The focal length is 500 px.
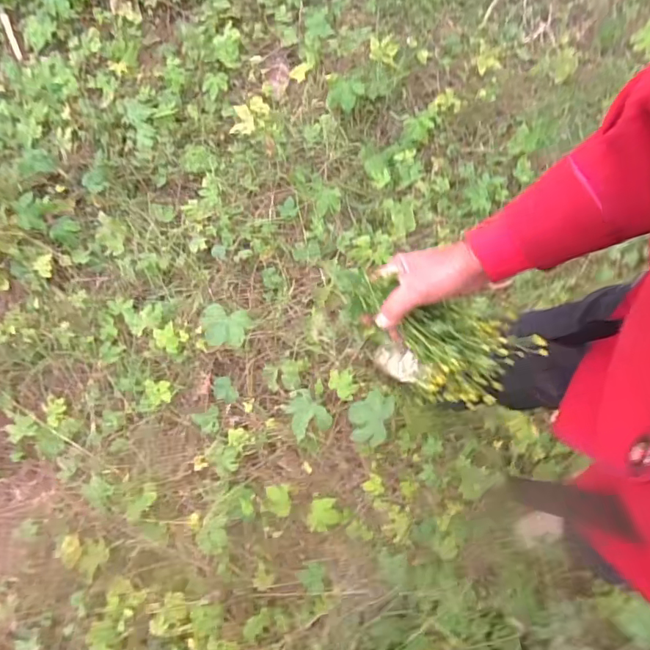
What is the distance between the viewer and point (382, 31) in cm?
138.0

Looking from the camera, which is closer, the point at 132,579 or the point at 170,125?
the point at 132,579

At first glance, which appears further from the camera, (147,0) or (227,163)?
(147,0)

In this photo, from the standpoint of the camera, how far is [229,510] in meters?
1.02

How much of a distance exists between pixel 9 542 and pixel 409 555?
851 mm

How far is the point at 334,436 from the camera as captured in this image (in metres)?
1.10

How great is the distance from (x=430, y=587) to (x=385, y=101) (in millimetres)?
1152

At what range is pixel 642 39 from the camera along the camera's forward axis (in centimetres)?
140.2

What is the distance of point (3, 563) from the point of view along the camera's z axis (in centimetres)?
100.3

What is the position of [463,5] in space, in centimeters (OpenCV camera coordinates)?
(37.9, -87.7, 140.6)

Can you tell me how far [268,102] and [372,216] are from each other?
461 mm

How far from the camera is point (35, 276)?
1.17m

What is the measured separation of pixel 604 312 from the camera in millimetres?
595

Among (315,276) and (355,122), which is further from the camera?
(355,122)

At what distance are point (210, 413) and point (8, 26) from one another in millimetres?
1311

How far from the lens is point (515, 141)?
119.5cm

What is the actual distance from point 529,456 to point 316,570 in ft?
1.65

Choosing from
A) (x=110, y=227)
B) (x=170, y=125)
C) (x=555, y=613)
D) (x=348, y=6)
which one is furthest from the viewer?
(x=348, y=6)

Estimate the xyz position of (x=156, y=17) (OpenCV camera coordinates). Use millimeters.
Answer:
(-481, -874, 1434)

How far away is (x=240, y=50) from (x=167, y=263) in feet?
2.31

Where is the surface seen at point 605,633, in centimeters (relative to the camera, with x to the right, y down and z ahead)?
(52.8, 58.1, 93.4)

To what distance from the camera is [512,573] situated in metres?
1.04

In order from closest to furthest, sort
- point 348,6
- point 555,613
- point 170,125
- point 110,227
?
point 555,613, point 110,227, point 170,125, point 348,6
